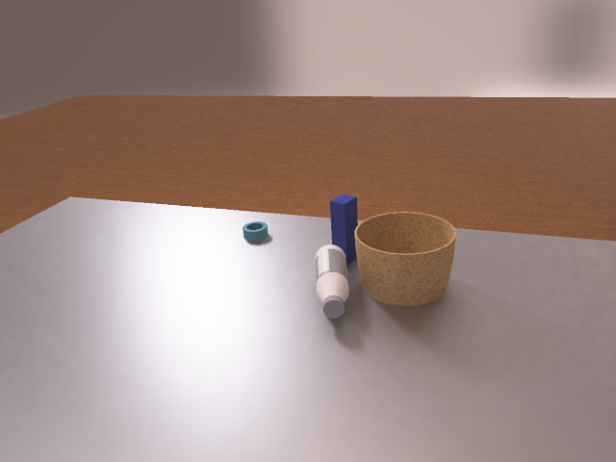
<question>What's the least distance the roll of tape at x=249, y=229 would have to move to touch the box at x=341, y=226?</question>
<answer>about 16.8 cm</answer>
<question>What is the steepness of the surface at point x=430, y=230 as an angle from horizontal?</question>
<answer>about 87 degrees</answer>
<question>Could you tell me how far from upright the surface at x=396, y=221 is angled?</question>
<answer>about 2 degrees</answer>
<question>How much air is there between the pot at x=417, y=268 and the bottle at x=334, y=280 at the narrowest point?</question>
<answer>about 1.9 cm</answer>
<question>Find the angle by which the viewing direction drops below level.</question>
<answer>about 25 degrees</answer>
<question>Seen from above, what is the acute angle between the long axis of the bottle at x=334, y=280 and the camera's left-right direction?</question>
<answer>about 90 degrees</answer>
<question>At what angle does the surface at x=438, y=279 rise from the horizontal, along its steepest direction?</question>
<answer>about 83 degrees</answer>
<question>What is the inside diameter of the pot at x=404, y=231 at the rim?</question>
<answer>about 14.5 cm</answer>
